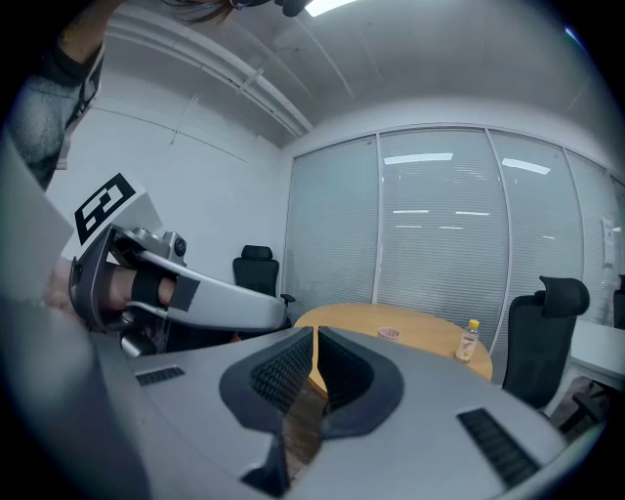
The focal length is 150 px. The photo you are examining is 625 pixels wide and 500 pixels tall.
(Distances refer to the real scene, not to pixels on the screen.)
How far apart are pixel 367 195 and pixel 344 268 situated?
69.9 centimetres

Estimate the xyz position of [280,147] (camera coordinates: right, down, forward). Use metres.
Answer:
(-0.486, -1.531, 1.826)

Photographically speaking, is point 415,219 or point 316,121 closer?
point 415,219

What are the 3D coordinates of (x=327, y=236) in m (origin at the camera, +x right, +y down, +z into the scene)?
(0.130, -0.171, 1.449)

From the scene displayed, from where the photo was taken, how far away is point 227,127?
3.896 feet

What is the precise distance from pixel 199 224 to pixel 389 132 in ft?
6.614

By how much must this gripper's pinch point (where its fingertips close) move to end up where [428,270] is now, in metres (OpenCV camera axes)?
(0.885, 0.070, 0.864)

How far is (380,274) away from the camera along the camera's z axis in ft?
3.865

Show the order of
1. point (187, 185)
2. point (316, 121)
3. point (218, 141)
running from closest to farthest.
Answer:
point (187, 185) < point (218, 141) < point (316, 121)

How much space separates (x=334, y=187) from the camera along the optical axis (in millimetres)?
1419

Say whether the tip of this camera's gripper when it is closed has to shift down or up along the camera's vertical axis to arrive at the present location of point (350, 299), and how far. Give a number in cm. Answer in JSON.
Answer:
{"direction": "down", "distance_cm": 36.6}

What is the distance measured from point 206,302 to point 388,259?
1.268m

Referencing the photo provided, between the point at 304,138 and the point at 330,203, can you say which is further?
the point at 304,138

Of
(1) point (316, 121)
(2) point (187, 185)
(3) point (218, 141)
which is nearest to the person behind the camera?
(2) point (187, 185)

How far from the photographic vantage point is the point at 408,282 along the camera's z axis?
41.33 inches

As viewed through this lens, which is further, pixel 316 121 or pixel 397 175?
pixel 316 121

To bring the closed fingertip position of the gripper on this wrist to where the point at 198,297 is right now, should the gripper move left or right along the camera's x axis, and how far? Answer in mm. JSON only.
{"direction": "left", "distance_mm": 62}

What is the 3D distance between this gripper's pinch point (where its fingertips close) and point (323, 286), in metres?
1.386

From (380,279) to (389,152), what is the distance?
1.168 meters

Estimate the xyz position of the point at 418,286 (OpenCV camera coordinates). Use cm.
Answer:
(81.8, 25.6, 100.7)

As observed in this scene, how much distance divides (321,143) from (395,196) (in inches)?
43.14

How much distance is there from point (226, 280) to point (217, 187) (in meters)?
0.964

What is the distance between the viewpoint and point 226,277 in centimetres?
141.1

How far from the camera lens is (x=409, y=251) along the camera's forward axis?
1055 millimetres

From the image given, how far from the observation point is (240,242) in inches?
60.17

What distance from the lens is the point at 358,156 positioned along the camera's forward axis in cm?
127.8

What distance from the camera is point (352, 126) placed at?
130.2 centimetres
